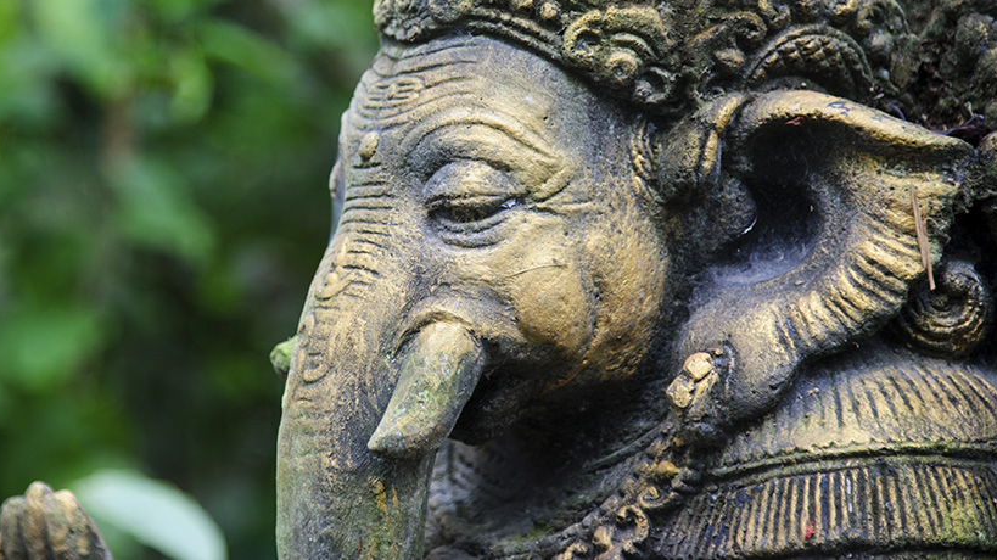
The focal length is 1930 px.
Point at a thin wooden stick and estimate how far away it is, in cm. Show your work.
Location: (922, 240)
Edges: (912, 185), (933, 290)
Apparent size = sqrt((933 - 912)**2 + (290 - 185)**2) = 107 px
Actual size ~ 5.5 cm
Distance = focal length * actual size / apparent size = 1930 * 5.5 / 107 = 99.2 cm
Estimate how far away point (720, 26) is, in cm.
102.4
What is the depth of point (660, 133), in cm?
104.4
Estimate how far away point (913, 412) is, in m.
0.989
